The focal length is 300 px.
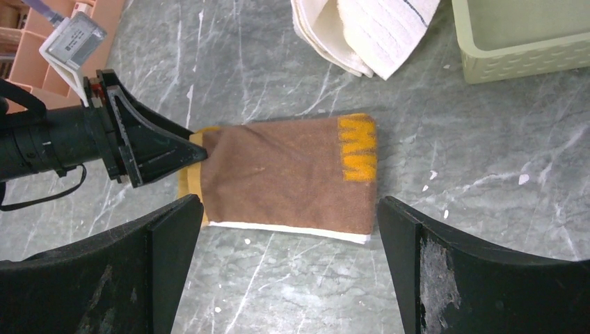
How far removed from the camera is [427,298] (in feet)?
0.297

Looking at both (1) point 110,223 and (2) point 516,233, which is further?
(1) point 110,223

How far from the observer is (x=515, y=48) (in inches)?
8.79

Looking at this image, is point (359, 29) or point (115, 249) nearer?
point (115, 249)

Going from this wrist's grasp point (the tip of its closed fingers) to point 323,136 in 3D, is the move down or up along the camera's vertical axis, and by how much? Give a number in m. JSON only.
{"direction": "up", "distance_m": 0.049}

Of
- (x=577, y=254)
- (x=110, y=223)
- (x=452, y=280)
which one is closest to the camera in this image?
(x=452, y=280)

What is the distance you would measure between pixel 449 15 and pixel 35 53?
1.918 feet

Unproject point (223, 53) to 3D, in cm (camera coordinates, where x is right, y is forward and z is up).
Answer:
(-10.9, 42.5, 15.8)

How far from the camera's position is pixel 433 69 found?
0.321m

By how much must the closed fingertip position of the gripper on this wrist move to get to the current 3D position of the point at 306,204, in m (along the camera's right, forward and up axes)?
(0.012, 0.183, -0.024)

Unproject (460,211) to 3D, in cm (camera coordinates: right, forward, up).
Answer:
(15.8, 29.5, -4.5)

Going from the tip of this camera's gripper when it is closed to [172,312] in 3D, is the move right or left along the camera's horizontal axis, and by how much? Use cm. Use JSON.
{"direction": "left", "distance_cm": 4.4}

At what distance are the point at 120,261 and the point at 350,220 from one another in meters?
0.238

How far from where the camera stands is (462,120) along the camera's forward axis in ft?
1.000

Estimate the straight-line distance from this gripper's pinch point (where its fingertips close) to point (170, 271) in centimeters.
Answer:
6.0

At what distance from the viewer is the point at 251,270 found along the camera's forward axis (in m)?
0.367

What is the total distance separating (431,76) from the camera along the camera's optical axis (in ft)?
1.052

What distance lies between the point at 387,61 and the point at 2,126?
35.7 centimetres

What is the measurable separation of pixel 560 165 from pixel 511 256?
274 mm

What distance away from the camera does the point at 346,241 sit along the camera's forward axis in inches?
13.01

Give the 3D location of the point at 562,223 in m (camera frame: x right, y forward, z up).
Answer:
(0.233, 0.265, -0.052)

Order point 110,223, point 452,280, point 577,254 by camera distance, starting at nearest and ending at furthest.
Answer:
point 452,280 < point 577,254 < point 110,223

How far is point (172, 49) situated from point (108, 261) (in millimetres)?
459

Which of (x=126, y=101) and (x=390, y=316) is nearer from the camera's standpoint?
(x=126, y=101)

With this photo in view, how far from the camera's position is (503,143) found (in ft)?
0.949

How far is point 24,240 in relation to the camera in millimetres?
533

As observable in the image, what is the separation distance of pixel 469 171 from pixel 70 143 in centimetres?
38.2
